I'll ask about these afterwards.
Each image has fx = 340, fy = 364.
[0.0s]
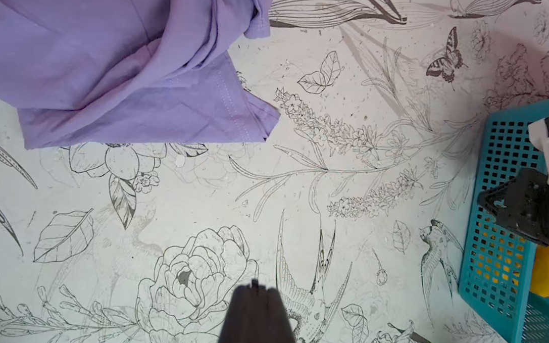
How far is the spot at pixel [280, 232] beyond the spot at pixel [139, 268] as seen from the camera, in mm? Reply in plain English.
It's 68 mm deeper.

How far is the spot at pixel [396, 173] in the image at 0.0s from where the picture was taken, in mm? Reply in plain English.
485 mm or so.

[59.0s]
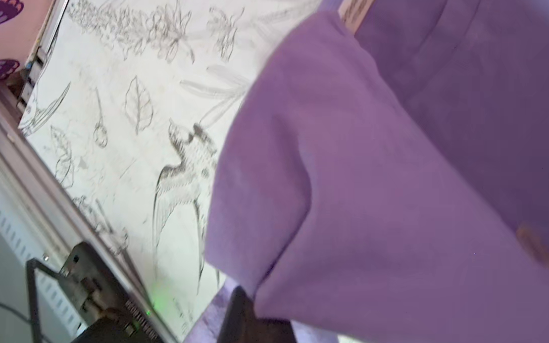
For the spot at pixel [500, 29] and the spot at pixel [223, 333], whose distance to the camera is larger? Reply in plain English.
The spot at pixel [500, 29] is more distant.

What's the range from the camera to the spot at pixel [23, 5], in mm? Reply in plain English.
Looks like 343 mm.

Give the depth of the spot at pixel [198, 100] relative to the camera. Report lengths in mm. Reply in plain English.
Approximately 274 mm.

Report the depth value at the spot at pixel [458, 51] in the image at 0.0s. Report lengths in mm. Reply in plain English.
The camera is 506 mm from the spot at pixel [458, 51] in the image at 0.0s.

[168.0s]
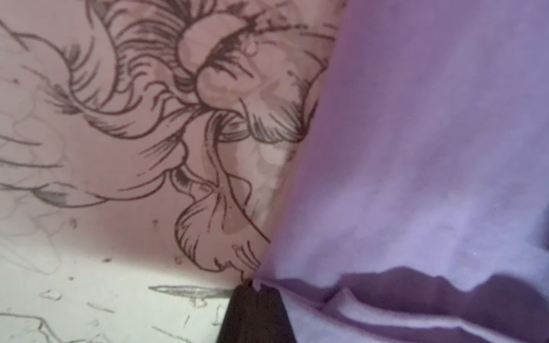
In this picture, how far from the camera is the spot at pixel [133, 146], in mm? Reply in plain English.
Close to 77 mm.

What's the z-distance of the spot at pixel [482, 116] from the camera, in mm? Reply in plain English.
Its depth is about 78 mm.

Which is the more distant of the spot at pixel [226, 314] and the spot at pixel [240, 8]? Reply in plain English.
The spot at pixel [226, 314] sits farther back.

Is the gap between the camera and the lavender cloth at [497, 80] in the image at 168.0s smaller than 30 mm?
No

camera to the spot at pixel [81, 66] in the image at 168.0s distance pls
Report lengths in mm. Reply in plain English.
The depth is 66 mm.

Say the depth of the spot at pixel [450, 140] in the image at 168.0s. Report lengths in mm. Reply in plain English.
It's roughly 81 mm from the lens.

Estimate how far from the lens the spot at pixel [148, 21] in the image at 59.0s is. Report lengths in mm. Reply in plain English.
The camera is 271 mm from the spot at pixel [148, 21] in the image at 59.0s.

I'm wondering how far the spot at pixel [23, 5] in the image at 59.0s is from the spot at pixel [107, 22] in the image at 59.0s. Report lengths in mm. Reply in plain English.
They're about 146 mm apart.

